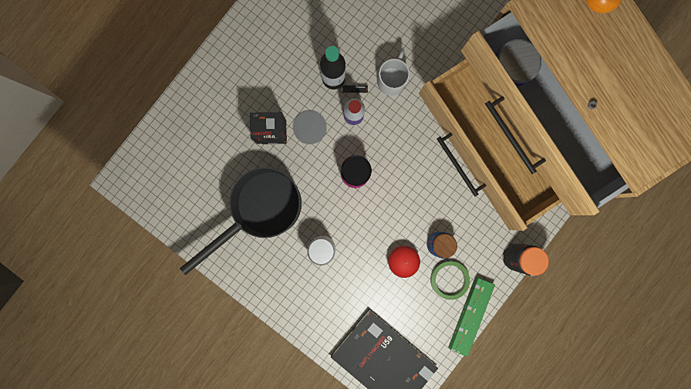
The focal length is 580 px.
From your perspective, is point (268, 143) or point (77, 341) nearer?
point (268, 143)

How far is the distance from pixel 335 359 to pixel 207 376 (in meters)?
0.814

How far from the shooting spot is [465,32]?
1.499m

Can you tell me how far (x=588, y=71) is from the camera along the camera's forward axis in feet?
3.319

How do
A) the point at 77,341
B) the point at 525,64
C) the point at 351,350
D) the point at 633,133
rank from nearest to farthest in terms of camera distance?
the point at 633,133
the point at 525,64
the point at 351,350
the point at 77,341

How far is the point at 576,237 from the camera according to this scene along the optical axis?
208.1 centimetres

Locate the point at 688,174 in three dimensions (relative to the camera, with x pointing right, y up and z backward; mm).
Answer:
(1246, 74, -2093)

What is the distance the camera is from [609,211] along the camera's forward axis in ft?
6.843

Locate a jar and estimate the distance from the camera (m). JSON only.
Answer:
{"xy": [442, 245], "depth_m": 1.382}

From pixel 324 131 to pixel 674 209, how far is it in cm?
140.3

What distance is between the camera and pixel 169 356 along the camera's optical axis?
205.3cm

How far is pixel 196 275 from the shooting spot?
2.065 metres

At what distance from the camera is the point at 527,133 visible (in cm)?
106.9

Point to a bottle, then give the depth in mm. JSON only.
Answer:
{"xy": [332, 69], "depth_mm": 1324}

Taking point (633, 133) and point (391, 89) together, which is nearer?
point (633, 133)

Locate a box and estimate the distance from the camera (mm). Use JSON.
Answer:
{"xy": [268, 128], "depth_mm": 1361}

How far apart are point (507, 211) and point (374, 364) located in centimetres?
50.5

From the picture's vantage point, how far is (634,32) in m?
1.015

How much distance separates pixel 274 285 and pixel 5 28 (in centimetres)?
148.6

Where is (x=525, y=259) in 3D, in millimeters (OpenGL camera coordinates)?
(415, -150, -1328)
